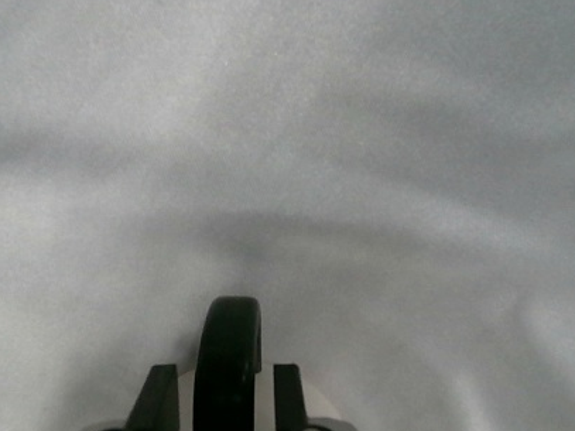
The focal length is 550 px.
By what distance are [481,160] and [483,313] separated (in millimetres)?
57

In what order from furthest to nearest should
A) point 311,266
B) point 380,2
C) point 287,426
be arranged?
point 311,266
point 380,2
point 287,426

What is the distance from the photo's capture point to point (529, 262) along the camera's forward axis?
0.203 meters

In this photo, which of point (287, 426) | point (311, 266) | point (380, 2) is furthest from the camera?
point (311, 266)

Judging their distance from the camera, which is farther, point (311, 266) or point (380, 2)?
point (311, 266)

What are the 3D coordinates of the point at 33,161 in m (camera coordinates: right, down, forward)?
(-0.092, -0.020, 0.193)

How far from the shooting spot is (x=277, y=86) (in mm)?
188

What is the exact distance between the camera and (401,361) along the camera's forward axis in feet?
0.693

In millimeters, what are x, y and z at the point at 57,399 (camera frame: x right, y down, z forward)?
(-91, 73, 214)

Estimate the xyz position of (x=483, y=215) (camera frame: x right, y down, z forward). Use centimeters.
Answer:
(7.0, 0.0, 19.9)

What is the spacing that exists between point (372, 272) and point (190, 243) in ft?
0.222

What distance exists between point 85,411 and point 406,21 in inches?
7.46

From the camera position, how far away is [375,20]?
0.182 meters

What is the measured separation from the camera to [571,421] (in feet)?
0.715

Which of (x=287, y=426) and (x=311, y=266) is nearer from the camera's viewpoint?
(x=287, y=426)

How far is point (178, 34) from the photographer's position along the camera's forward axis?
183 millimetres

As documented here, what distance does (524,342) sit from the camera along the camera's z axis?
0.690ft

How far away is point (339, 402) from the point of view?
0.705ft

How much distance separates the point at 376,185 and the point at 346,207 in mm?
13

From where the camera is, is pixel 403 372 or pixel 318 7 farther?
pixel 403 372

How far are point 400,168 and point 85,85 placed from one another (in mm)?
115

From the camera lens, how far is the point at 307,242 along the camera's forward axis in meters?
0.201

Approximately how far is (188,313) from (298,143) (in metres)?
0.076
